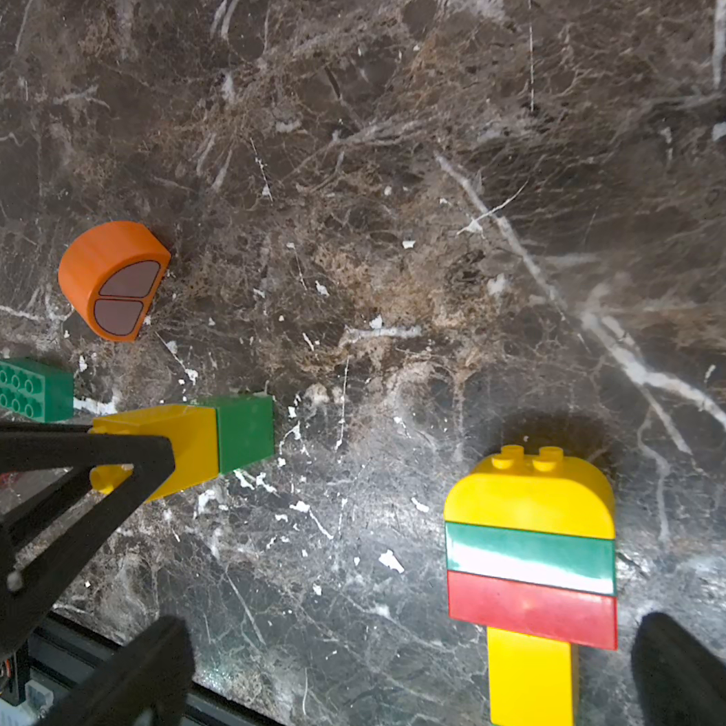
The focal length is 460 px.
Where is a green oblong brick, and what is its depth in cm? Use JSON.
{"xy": [572, 563], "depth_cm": 16.7}
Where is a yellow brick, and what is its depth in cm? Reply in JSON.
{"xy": [531, 663], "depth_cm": 17.8}
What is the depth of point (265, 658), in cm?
27.9
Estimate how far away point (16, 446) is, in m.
0.14
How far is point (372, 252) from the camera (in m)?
0.23
